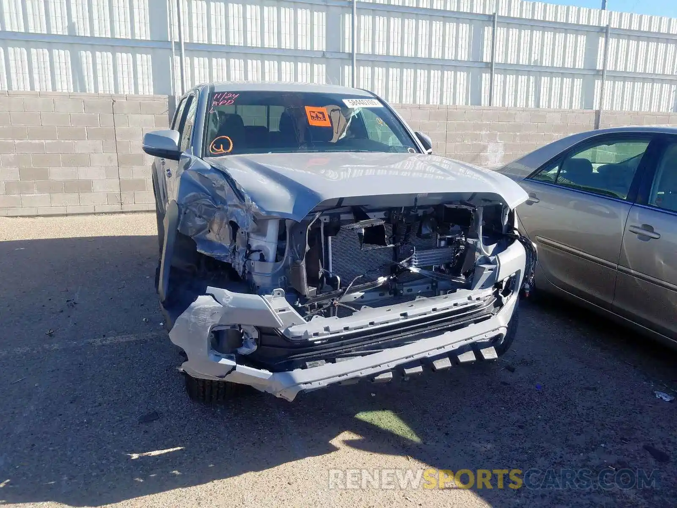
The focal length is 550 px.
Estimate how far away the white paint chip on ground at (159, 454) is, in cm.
292.6
